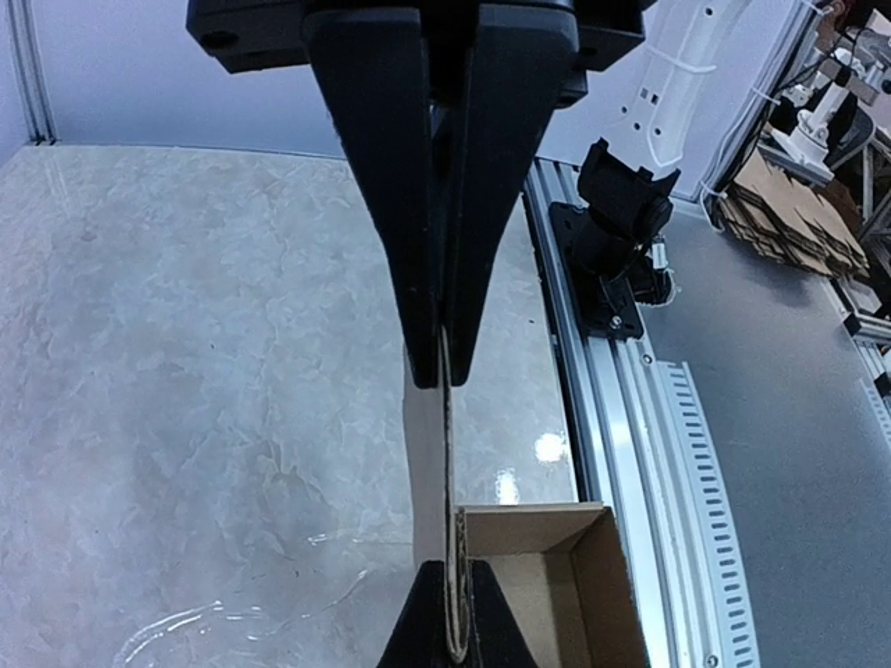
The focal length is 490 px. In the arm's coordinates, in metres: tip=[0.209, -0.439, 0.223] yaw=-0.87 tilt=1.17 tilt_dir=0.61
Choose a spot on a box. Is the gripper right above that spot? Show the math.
Box: at (554, 557)
Going straight down, the gripper lands at: (384, 646)
Error right in the image: about 0.103 m
Error up in the image: about 0.054 m
Image right, in the arm's axes = (cos(yaw), sin(yaw)) = (cos(-0.87), sin(-0.87)) = (0.645, -0.764)
Image up, in the arm's axes = (-sin(yaw), cos(yaw)) = (0.764, 0.645)
Move = error right * image right + error up * image up = 0.103 * (0.645, -0.764) + 0.054 * (0.764, 0.645) = (0.108, -0.044) m
Target = tip + move = (0.209, -0.439) + (0.108, -0.044) = (0.317, -0.483) m
Length of the move = sqrt(0.108^2 + (-0.044)^2) = 0.117 m
Lined up (within 0.02 m)? 0.117 >= 0.02, so no
